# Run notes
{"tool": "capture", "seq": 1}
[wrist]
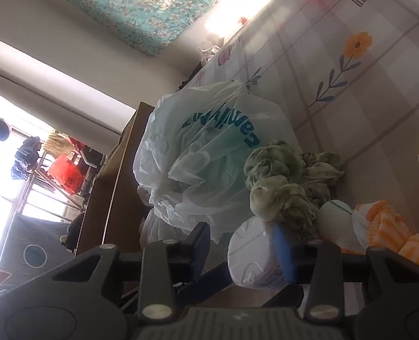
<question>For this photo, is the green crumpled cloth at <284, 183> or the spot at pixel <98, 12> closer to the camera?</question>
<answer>green crumpled cloth at <284, 183></answer>
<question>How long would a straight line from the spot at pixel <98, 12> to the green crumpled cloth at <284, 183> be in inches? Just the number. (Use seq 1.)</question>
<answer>83.1</answer>
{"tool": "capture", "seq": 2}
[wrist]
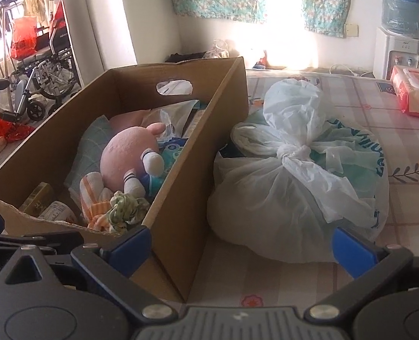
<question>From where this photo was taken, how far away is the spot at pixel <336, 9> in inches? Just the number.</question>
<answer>59.3</answer>
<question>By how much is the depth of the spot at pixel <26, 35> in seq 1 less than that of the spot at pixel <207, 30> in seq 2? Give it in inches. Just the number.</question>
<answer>19.0</answer>
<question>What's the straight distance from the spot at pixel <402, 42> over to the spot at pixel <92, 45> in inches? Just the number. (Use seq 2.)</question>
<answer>75.5</answer>
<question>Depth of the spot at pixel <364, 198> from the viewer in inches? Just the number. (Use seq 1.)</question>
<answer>7.2</answer>
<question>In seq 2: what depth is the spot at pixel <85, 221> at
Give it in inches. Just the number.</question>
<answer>14.6</answer>
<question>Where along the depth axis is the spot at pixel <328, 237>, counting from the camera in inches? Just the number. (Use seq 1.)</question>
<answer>6.5</answer>
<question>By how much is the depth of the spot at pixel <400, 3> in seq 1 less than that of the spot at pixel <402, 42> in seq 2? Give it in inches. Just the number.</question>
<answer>42.2</answer>
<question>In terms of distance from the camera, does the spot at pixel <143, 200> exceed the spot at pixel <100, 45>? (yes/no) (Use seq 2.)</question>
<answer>no</answer>
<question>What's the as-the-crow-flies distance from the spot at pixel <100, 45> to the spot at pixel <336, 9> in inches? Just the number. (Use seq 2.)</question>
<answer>60.7</answer>
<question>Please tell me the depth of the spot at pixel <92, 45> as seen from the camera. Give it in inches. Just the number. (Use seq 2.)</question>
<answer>62.8</answer>
